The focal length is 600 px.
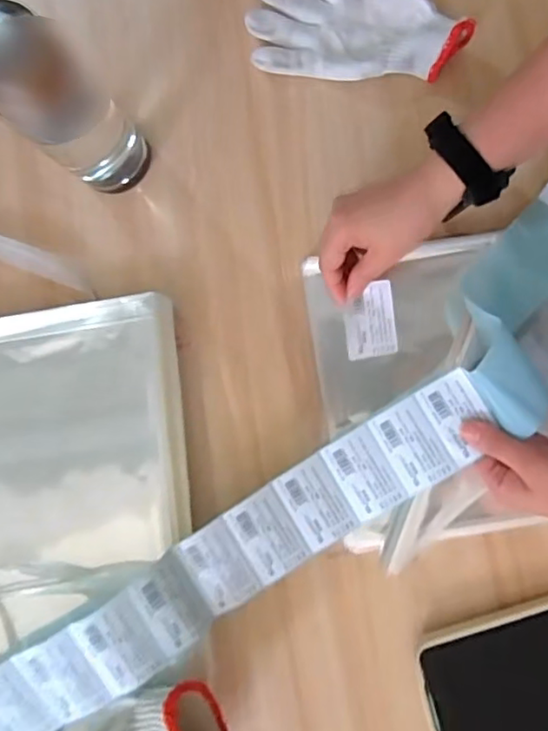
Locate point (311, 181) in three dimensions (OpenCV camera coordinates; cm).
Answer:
(3.4, -16.5, 50.2)

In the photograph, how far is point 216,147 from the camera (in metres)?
0.51

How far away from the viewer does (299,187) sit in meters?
0.50

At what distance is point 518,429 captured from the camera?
1.325 feet

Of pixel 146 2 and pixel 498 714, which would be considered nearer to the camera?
pixel 498 714

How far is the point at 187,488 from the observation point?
1.607 feet

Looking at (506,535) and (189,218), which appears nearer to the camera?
(506,535)

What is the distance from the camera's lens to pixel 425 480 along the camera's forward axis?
44.1 centimetres

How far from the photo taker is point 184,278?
510mm

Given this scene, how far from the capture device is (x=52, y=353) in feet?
1.66

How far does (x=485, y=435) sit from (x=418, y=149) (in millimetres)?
246

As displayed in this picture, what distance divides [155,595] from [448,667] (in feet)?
0.69

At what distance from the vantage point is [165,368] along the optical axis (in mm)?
499

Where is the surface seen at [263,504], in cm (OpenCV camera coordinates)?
(-0.4, 9.5, 46.9)

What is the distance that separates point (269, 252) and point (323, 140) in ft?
0.37

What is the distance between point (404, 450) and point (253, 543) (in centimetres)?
13.0

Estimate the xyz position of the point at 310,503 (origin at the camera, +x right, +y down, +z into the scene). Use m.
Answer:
(0.030, 0.095, 0.468)

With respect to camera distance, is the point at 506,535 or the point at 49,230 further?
the point at 49,230

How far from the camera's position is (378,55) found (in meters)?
0.47

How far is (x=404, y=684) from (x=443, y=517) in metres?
0.12
